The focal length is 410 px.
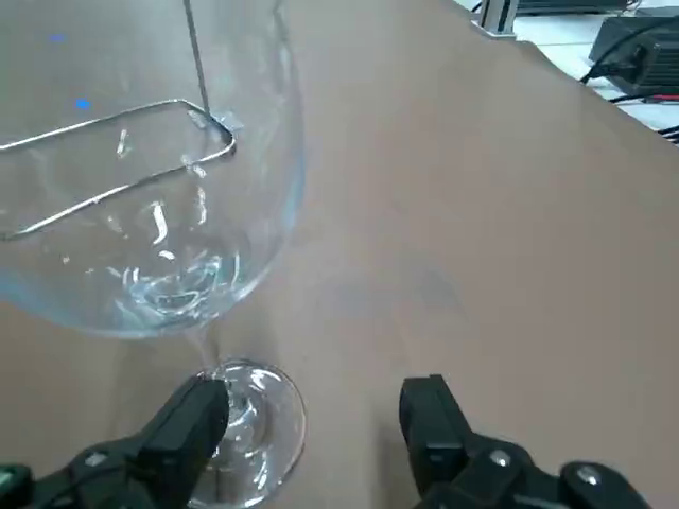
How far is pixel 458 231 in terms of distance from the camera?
29.2cm

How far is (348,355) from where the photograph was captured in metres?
0.217

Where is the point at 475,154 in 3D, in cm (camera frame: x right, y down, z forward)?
(12.0, -9.5, 37.0)

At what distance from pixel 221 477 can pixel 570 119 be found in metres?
0.452

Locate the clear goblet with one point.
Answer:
(149, 213)

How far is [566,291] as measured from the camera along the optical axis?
0.253m

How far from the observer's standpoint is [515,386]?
20.6cm

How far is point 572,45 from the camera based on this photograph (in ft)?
2.059

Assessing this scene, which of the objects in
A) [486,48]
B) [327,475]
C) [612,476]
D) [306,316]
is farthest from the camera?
[486,48]

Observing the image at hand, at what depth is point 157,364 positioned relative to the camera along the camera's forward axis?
210 millimetres

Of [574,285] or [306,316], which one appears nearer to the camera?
[306,316]

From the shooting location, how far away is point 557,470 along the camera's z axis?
0.580 ft

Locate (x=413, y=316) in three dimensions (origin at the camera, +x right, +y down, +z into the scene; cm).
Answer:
(4.1, 3.3, 23.7)

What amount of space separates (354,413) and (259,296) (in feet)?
0.297

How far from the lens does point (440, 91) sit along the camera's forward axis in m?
0.470

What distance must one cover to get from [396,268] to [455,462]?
0.170 m

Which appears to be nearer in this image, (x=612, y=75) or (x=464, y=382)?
(x=464, y=382)

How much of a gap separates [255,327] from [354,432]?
0.261 ft
